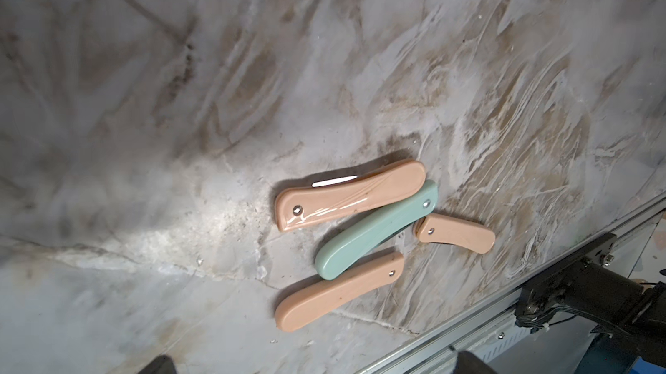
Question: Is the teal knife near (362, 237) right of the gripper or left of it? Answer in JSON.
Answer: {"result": "right"}

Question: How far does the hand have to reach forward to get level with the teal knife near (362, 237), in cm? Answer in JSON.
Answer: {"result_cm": 8.8}

